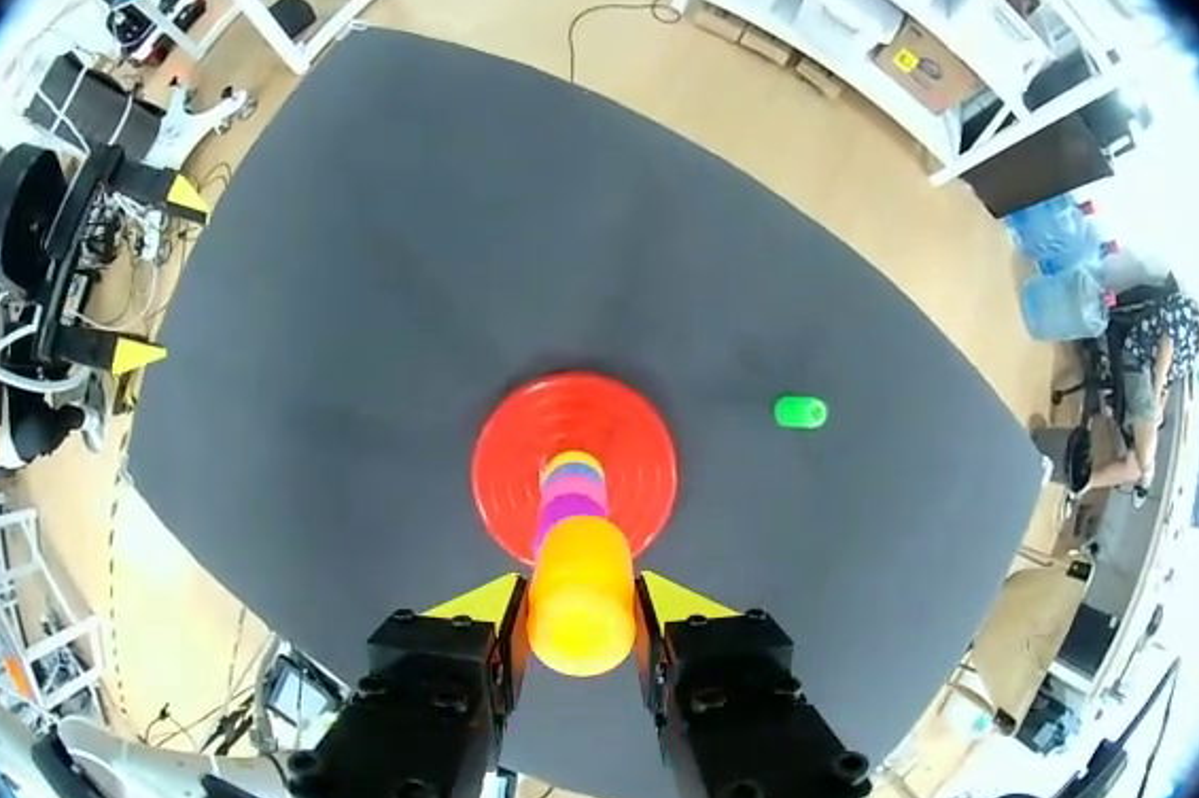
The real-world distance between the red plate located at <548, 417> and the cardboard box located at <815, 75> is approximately 151.0 cm.
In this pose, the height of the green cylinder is 5.3 cm.
